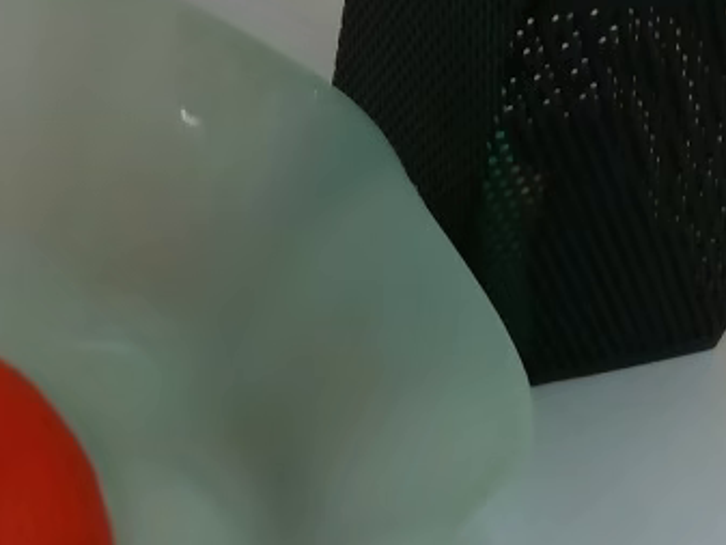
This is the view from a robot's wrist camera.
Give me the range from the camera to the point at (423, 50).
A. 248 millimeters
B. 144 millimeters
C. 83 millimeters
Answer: A
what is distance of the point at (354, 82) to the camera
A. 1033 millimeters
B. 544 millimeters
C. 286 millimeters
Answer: C
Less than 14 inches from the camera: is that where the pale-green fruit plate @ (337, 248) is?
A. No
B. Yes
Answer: B
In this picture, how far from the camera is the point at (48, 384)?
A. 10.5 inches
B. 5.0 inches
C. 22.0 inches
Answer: A
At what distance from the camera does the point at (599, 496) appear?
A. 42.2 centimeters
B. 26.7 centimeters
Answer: B
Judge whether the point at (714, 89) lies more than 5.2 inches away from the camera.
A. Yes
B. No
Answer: A
